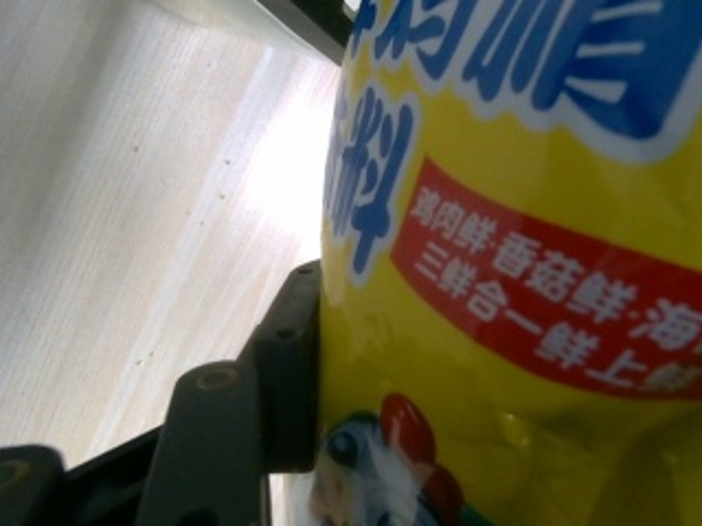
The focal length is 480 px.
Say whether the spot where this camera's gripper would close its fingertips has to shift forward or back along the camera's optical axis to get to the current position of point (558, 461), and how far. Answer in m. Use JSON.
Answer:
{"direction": "back", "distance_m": 0.055}

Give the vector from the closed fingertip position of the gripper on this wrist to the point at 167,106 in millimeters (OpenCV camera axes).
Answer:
(-85, -63, 68)

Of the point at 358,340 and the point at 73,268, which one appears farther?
the point at 73,268

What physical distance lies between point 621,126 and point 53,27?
15.5 cm

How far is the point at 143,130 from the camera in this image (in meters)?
0.176

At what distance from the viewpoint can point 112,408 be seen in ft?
0.716

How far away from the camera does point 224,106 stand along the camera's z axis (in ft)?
0.658

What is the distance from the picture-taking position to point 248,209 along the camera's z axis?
0.240 meters

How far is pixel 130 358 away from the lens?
0.706 feet

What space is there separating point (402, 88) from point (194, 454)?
54 millimetres

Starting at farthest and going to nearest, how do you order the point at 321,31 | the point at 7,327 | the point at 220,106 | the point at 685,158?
the point at 220,106 → the point at 7,327 → the point at 321,31 → the point at 685,158

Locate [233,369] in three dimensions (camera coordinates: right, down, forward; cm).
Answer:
(-1.9, 1.7, 7.9)

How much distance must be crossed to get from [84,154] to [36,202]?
0.021 metres

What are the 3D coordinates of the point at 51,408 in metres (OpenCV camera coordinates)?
(-0.114, 0.056, 0.193)

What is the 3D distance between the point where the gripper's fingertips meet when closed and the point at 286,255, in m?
0.180

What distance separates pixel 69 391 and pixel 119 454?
0.145 meters

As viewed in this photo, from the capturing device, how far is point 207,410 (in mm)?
70

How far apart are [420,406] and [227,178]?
0.177 metres

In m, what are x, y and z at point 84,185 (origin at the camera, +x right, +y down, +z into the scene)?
(-0.088, -0.026, 0.166)

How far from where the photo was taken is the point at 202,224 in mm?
218

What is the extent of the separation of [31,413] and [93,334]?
0.034 m

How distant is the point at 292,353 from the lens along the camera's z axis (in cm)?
8.2

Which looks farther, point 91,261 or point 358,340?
point 91,261

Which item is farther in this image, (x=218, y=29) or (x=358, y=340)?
(x=218, y=29)

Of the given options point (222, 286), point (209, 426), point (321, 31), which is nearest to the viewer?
point (209, 426)

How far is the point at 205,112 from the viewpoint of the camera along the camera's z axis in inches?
7.63

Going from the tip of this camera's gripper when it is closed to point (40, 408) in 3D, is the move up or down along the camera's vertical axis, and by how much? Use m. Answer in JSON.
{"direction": "down", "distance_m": 0.048}
